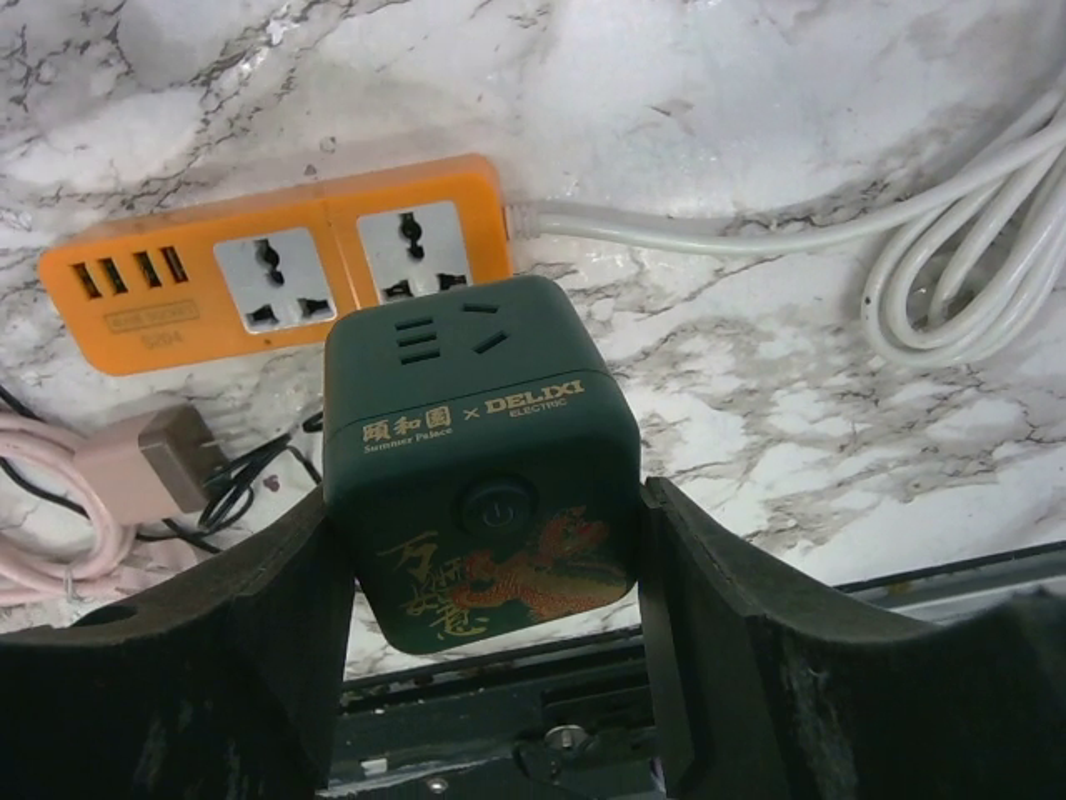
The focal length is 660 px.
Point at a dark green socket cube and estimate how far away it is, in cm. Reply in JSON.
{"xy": [483, 437], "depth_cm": 10.9}
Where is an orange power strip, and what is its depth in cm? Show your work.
Location: (239, 275)
Edges: (59, 311), (504, 227)
Apparent size = sqrt((504 - 59)^2 + (311 - 227)^2) = 453 px
Real size ≈ 15.9 cm
Distance from the camera = focal length * real size / apparent size = 660 * 15.9 / 453 = 23.2 cm
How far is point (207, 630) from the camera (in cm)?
7.2
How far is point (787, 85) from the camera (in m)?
0.23
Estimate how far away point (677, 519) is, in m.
0.12
